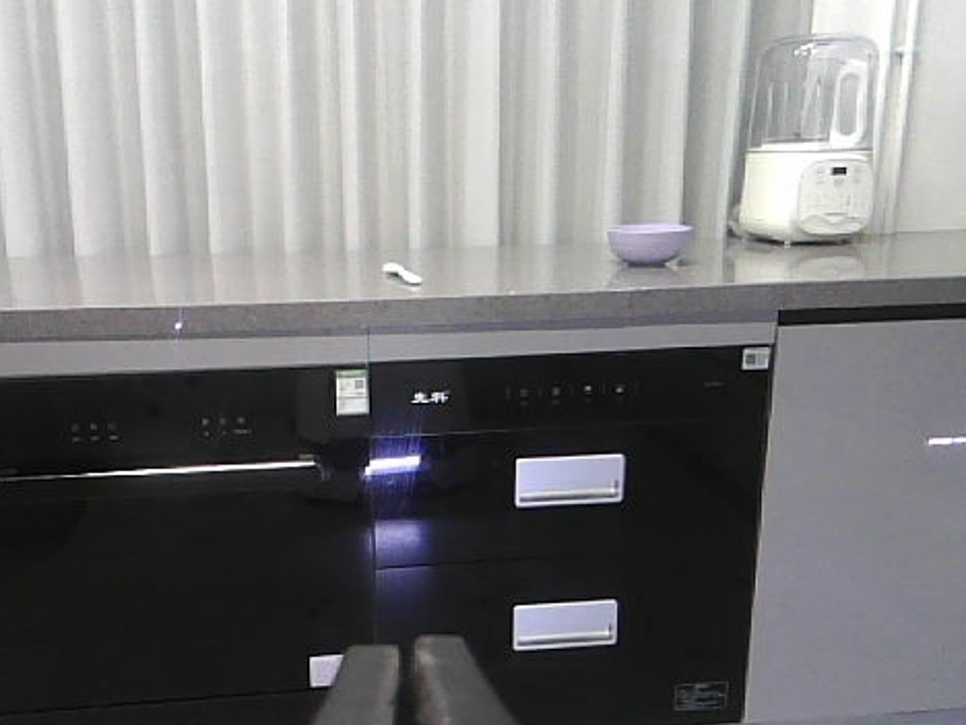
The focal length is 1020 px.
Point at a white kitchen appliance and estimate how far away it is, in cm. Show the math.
Location: (808, 176)
Opposite edges: (747, 138), (871, 140)
Size in pixels = sqrt((871 - 747)^2 + (140 - 138)^2) = 124 px
Actual size ≈ 23.4 cm
Distance from the camera = focal length * actual size / size in pixels = 1020 * 23.4 / 124 = 192.5 cm
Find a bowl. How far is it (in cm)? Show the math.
Location: (638, 242)
Opposite edges: (609, 243), (686, 243)
Size in pixels = 686 - 609 = 77 px
Actual size ≈ 11.7 cm
Distance from the camera = focal length * actual size / size in pixels = 1020 * 11.7 / 77 = 155.0 cm
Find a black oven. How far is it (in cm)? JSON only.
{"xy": [180, 542], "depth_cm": 145.7}
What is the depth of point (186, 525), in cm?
145.2
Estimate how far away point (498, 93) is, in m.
1.928
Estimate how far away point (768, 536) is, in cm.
157.3
